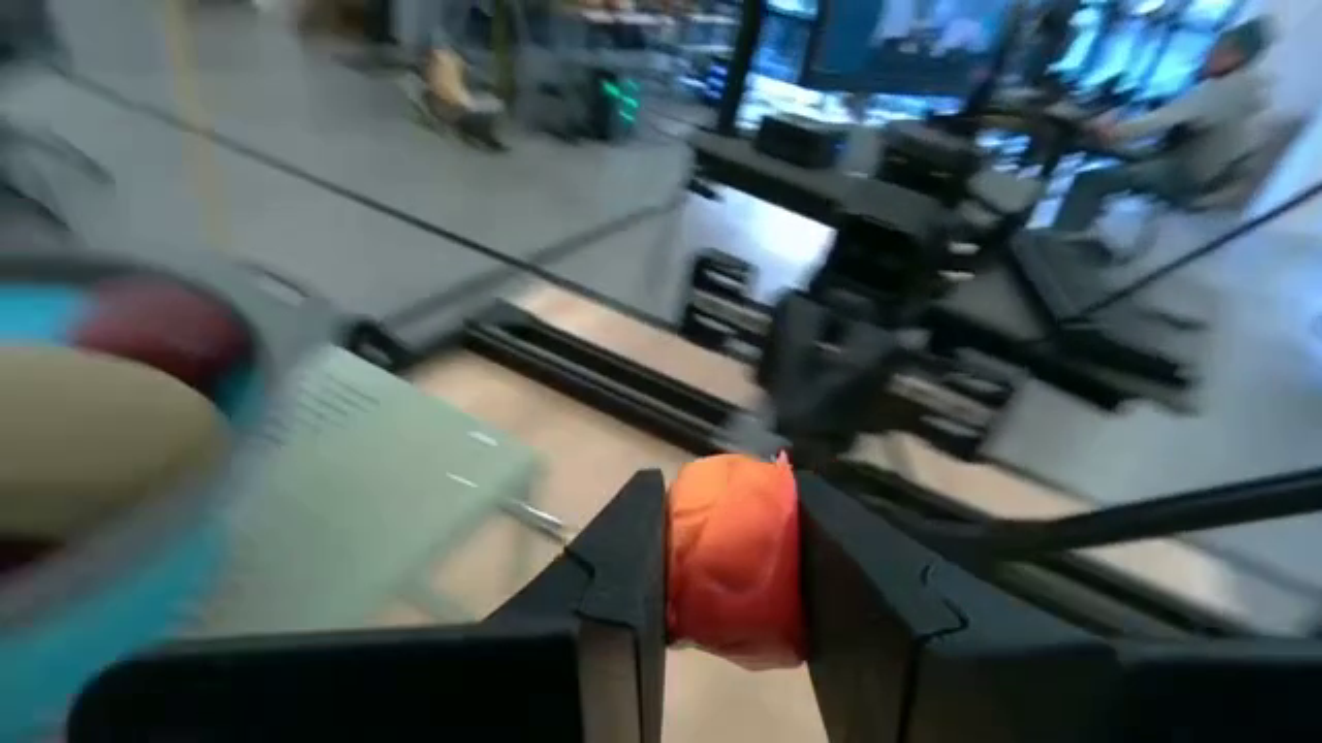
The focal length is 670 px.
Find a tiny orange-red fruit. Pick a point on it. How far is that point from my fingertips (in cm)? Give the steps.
Where the fingertips would meet: at (728, 495), depth ≈ 11.0 cm
Tiny orange-red fruit: at (736, 556), depth ≈ 8.7 cm
Ahead = object depth - fingertip depth = 8.7 - 11.0 = -2.3 cm
Right of the fingertips ≈ -0.1 cm
Down from the fingertips ≈ 0.4 cm
Straight-line distance = √(ahead² + right² + down²) = √((-2.3)² + (-0.1)² + 0.4²) = 2.3 cm
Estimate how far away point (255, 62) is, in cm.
449.1
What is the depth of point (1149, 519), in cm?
46.8
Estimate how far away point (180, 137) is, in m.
3.270
